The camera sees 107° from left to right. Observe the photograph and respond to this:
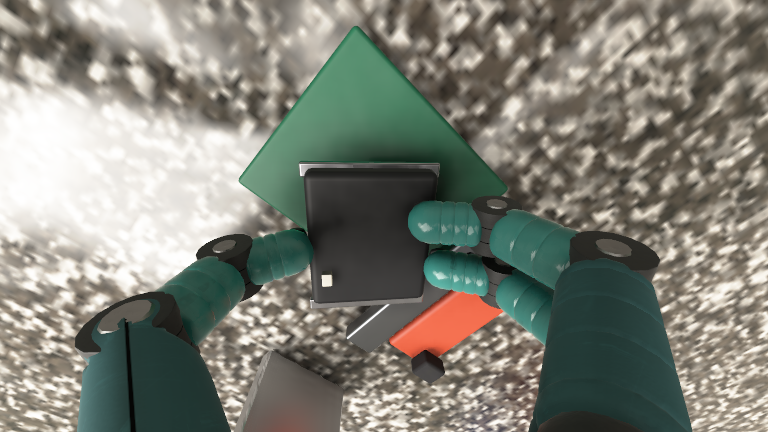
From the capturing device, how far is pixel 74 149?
4.88 inches

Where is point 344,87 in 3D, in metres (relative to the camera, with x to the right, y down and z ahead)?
(-0.015, -0.050, 0.113)

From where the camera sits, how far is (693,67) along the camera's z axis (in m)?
0.12

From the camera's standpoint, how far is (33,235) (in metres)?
0.14

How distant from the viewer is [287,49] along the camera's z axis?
110 millimetres

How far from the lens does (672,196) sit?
14.2 cm

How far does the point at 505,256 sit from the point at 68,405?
0.30m

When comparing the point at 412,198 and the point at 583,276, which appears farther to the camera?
the point at 412,198

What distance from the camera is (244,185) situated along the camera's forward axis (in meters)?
0.13

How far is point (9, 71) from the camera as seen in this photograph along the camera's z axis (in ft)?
0.36

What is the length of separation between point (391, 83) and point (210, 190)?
3.74 inches

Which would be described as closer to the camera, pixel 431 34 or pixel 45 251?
pixel 431 34

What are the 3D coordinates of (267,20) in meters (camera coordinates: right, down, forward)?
(-0.043, -0.072, 0.106)

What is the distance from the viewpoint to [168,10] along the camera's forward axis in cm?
10.4

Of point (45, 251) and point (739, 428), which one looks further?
point (739, 428)

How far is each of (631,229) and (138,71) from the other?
0.24 m

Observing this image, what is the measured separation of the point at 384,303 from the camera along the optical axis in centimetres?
13.9

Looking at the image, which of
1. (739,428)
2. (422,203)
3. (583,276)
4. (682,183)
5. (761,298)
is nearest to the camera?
(583,276)

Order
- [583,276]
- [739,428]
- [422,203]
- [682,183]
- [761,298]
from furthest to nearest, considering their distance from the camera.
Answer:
[739,428], [761,298], [682,183], [422,203], [583,276]

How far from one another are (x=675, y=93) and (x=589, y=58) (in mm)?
43

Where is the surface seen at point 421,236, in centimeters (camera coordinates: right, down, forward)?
(1.3, 0.7, 10.0)

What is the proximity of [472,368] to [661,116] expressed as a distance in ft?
0.57

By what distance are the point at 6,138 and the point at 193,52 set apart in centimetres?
9.2
